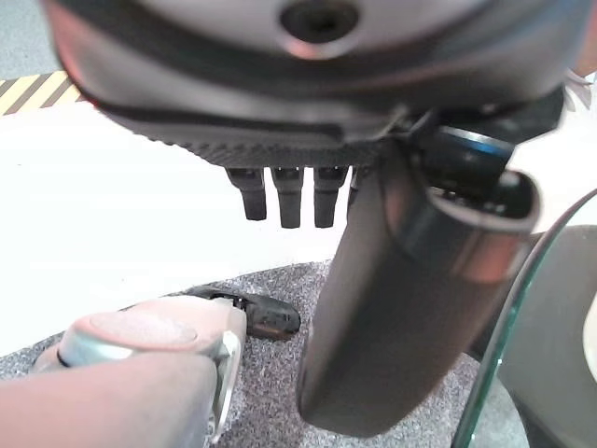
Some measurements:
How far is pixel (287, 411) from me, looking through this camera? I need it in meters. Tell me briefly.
Around 0.465 meters.
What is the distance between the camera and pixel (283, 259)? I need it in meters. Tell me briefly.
Maybe 0.540 meters.
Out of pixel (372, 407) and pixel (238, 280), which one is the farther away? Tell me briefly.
Pixel (238, 280).
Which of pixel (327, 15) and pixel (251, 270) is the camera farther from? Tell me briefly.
Pixel (251, 270) is the more distant one.
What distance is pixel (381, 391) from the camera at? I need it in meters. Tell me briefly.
Somewhere near 0.070 meters.
